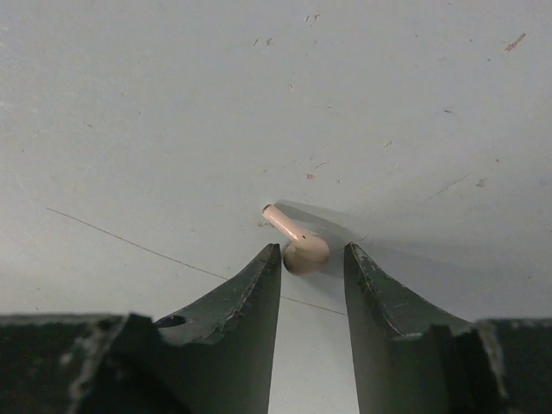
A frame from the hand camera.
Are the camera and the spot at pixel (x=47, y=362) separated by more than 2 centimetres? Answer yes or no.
yes
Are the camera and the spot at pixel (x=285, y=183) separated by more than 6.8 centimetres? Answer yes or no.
yes
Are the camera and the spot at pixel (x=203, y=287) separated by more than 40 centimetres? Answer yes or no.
no
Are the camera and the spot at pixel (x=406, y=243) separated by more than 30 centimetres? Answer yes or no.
no
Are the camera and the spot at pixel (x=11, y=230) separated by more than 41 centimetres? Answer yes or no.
no
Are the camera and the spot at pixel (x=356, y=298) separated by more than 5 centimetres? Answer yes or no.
yes
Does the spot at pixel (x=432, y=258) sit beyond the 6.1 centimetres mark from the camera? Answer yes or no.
yes
